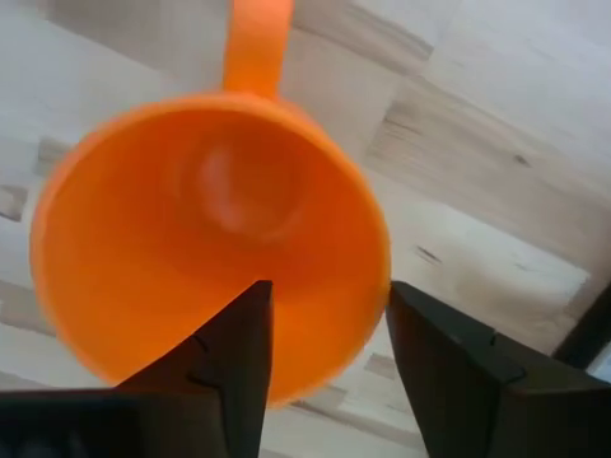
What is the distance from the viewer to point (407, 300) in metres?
0.094

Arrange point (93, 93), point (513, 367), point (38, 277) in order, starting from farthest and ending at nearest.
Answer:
1. point (93, 93)
2. point (38, 277)
3. point (513, 367)

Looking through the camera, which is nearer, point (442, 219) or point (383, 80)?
point (383, 80)

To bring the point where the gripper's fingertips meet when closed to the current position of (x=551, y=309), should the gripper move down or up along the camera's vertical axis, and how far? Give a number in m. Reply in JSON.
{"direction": "down", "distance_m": 0.025}

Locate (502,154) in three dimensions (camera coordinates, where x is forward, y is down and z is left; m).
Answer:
(0.187, -0.034, -0.088)

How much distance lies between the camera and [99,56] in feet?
0.530

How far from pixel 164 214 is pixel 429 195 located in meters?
0.116

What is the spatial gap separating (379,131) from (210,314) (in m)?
0.104

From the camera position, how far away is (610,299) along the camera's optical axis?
0.704 ft

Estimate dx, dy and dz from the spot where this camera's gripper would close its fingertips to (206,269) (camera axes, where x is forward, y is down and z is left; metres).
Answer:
(0.051, -0.002, 0.048)

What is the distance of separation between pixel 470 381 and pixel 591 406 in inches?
0.94

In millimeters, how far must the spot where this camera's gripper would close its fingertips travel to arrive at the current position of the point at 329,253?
37

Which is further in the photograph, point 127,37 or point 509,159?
point 509,159

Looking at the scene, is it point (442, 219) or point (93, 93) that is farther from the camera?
point (442, 219)

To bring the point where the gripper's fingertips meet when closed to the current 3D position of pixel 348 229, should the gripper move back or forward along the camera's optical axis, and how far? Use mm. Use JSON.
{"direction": "forward", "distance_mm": 20}

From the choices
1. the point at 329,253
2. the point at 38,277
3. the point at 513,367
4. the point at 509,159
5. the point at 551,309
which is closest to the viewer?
the point at 513,367

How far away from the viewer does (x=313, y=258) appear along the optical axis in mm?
155

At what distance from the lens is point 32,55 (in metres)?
0.160

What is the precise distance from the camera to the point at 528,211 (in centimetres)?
19.8

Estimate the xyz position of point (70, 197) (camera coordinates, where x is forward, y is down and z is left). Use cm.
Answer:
(9.5, -0.7, 5.5)

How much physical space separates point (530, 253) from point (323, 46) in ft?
0.463

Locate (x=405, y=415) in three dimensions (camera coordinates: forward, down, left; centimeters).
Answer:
(24.1, 10.8, -5.8)

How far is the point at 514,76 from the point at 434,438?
15.4cm

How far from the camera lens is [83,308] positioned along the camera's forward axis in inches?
4.21

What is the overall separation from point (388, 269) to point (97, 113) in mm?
138

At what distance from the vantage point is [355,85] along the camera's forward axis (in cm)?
17.2

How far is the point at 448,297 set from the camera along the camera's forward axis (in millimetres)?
213
